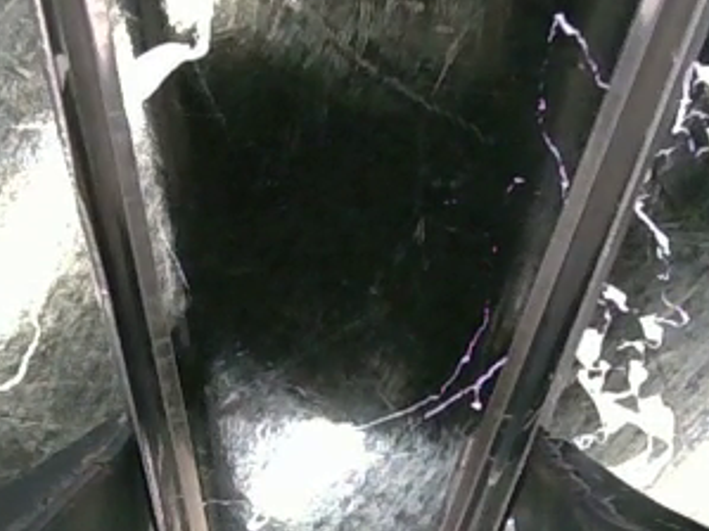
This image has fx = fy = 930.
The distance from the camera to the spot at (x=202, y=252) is 14.2 cm.
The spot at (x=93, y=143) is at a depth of 13.7 cm.
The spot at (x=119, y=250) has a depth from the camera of 14.2 cm.
